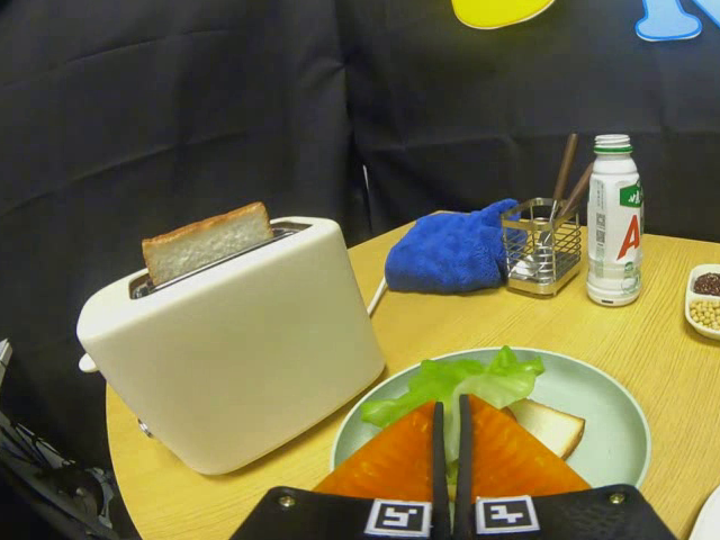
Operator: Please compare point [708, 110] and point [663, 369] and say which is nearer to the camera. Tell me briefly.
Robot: Point [663, 369] is the nearer one.
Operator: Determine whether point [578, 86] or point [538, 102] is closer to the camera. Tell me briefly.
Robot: That's point [578, 86].
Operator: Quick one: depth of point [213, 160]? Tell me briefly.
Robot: Maybe 878 millimeters.
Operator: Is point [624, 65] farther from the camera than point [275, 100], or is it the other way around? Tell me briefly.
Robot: Point [275, 100] sits farther back.
